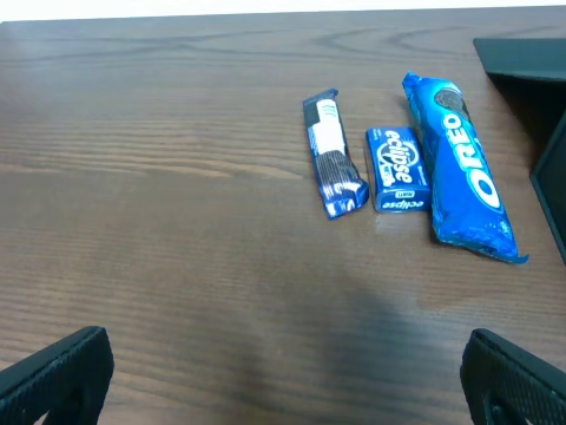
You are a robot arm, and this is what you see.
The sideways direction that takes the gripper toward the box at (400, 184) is right.
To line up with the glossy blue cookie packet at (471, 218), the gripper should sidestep right.
